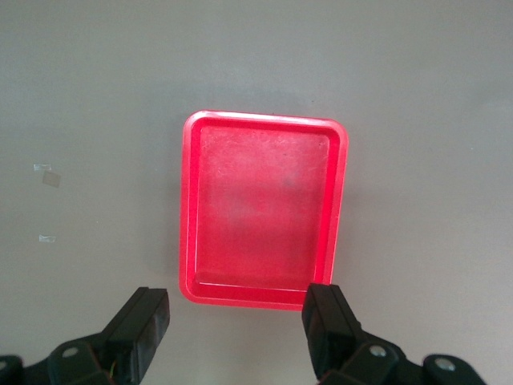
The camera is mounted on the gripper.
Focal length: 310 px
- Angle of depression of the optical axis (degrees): 80°
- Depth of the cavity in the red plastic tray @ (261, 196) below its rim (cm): 2.7 centimetres
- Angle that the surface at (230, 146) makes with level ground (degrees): 1°
